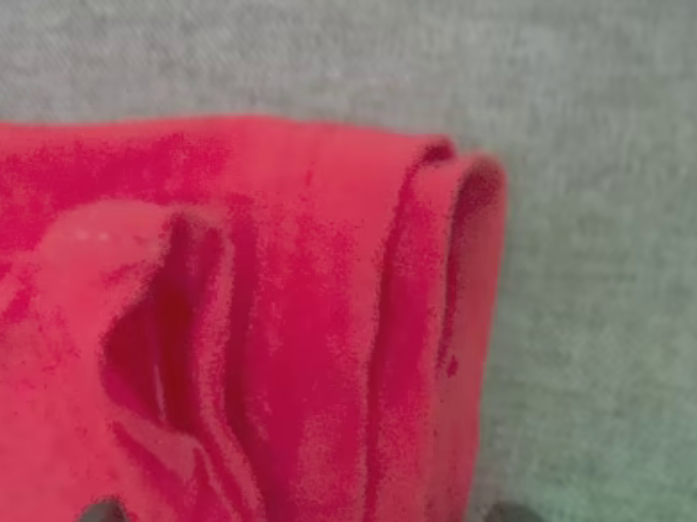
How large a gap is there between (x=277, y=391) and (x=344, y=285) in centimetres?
1.4

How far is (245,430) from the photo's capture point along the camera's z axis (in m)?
0.099

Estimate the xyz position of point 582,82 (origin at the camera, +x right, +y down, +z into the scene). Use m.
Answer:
(0.029, -0.022, 0.115)

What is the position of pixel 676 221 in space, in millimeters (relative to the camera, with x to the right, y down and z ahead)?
(39, -4, 109)

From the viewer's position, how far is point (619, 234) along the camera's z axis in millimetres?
109

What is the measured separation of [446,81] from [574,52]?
16mm

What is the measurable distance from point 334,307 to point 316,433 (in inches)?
0.56

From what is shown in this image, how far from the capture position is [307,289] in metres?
0.099

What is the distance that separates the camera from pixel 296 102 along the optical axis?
0.396 ft

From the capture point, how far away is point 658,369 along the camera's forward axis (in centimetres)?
10.5

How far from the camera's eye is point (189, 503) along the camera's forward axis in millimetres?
97

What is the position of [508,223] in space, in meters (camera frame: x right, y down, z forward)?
(0.020, -0.004, 0.112)

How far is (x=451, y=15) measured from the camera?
0.120 metres

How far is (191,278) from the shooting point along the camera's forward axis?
10.2 centimetres

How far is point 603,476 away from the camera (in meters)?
0.103

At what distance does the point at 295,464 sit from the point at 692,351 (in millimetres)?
48
